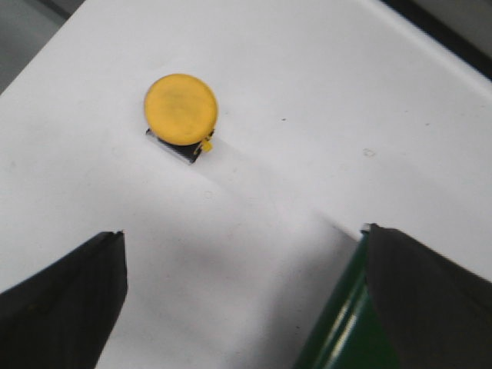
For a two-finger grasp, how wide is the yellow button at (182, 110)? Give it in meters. 0.04 m
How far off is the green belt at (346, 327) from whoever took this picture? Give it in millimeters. 196 mm
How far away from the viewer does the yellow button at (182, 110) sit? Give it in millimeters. 194 mm
